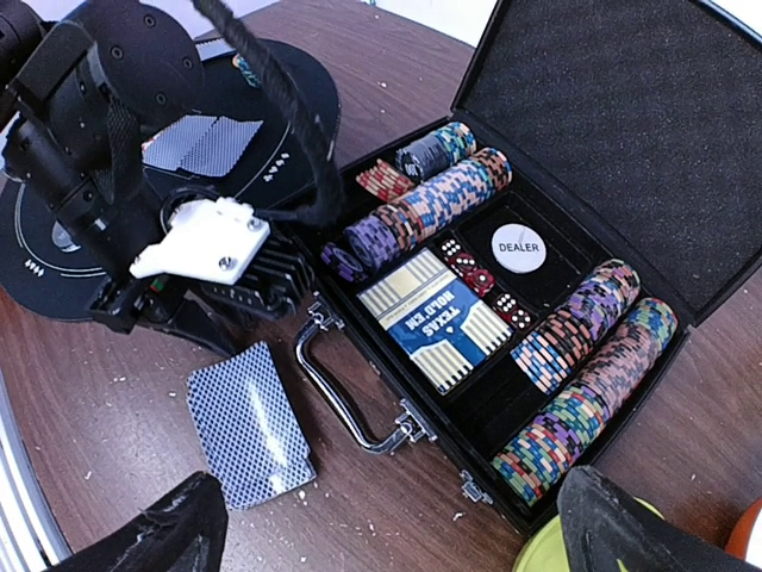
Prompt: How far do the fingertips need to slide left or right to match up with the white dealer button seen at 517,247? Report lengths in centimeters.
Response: right 10.5

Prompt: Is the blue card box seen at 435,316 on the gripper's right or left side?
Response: right

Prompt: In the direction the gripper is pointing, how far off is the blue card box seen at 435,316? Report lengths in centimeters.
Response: 17.5

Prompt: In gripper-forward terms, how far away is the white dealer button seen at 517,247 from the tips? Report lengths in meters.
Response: 0.243

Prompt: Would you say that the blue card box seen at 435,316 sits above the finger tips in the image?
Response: yes

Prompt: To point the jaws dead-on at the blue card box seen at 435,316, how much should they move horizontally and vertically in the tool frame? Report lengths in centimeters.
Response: right 3.1, down 4.0

